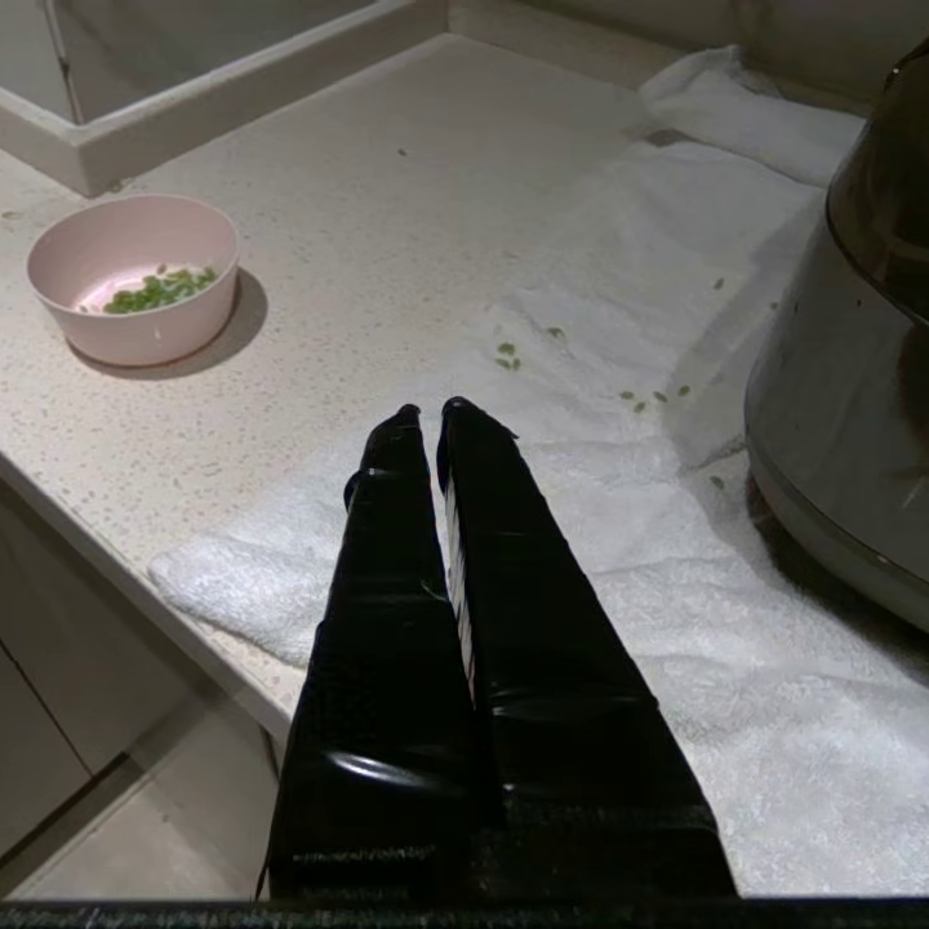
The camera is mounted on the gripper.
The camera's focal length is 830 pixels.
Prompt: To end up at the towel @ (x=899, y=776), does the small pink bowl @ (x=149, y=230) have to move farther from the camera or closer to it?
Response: closer

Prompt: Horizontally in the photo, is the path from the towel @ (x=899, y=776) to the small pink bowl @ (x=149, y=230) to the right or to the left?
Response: left

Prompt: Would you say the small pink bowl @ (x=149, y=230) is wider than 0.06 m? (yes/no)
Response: yes

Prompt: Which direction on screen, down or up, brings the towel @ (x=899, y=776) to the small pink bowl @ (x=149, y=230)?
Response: up

